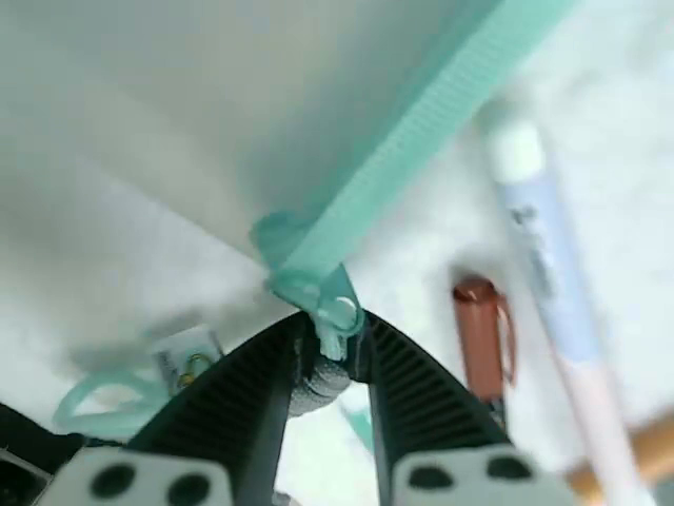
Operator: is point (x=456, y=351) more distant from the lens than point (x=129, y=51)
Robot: yes
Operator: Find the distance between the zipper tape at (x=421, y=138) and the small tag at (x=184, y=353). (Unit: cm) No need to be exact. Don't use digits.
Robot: eleven centimetres
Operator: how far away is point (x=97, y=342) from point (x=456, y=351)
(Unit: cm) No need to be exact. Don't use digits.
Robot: thirteen centimetres
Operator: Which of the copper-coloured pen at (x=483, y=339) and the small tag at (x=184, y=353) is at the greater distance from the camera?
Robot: the small tag
